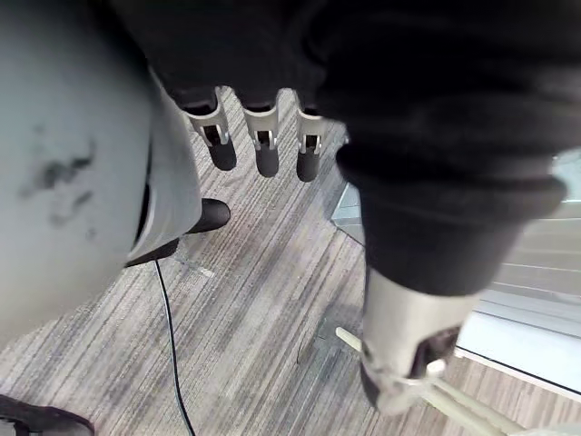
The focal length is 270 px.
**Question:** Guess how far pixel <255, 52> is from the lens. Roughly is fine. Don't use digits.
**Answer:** Five centimetres.

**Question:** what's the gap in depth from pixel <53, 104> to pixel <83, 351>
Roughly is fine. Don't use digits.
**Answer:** Forty-three centimetres.

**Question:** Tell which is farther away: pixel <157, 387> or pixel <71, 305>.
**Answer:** Pixel <157, 387>.

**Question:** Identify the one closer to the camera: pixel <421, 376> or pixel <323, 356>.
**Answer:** Pixel <421, 376>.

